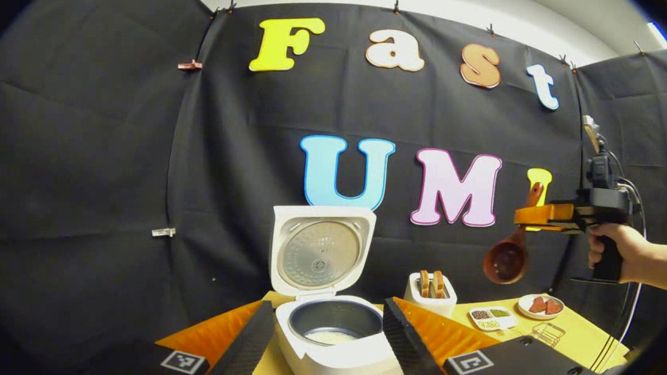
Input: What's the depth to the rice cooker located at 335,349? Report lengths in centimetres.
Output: 32.8 centimetres
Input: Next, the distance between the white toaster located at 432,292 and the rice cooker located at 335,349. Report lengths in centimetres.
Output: 38.3 centimetres
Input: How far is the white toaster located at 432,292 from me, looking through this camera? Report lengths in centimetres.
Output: 60.2 centimetres
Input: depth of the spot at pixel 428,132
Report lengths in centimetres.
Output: 87.1 centimetres
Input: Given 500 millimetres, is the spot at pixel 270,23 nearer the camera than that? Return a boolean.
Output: false
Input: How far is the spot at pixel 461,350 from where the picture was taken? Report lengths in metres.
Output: 0.075 metres
